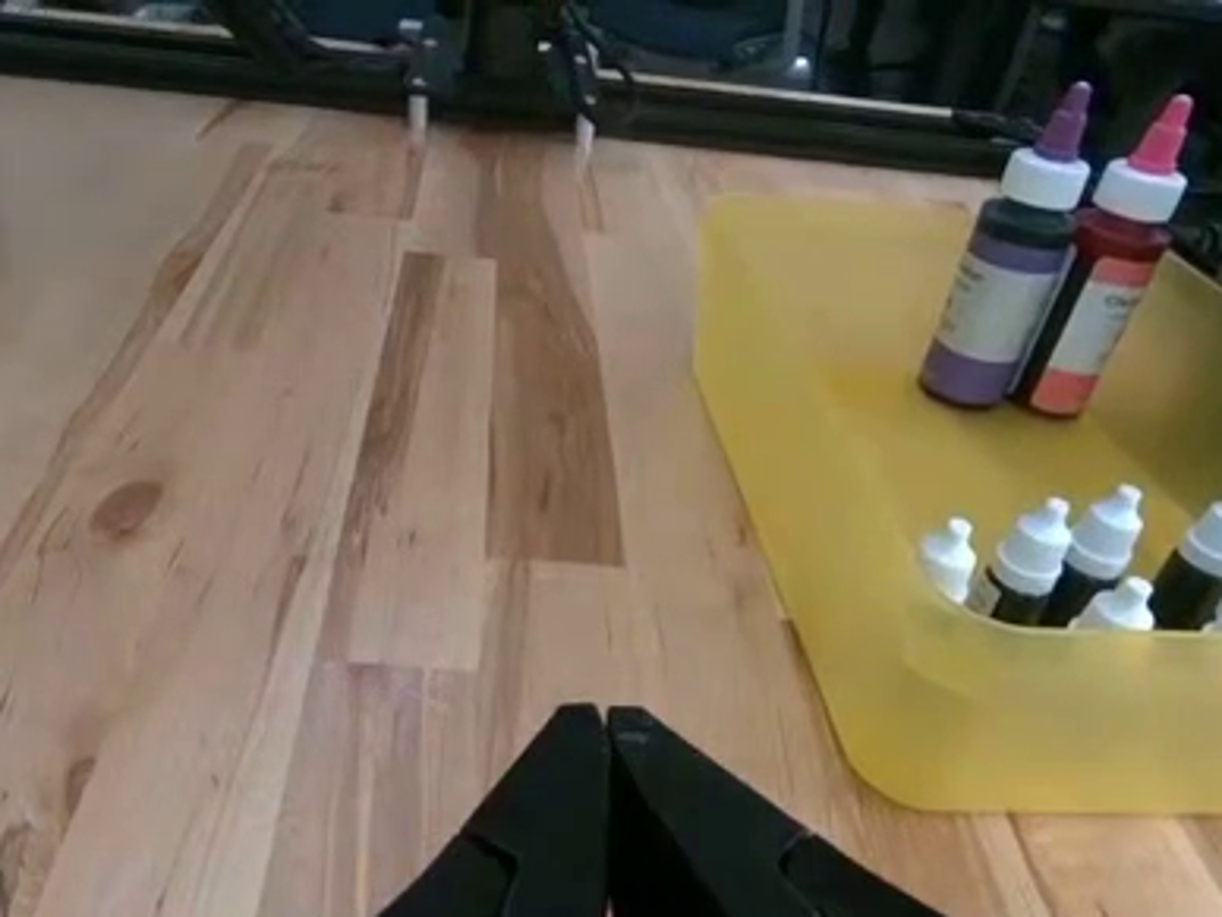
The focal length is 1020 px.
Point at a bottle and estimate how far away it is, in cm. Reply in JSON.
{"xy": [1025, 231], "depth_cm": 37.2}
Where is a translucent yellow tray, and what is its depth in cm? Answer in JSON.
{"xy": [996, 720], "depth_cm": 22.8}
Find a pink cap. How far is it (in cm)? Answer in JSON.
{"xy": [1160, 146], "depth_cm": 36.8}
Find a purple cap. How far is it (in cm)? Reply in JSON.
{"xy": [1059, 137], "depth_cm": 36.1}
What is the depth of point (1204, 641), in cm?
21.5
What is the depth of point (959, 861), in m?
0.240
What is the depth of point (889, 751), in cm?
24.5
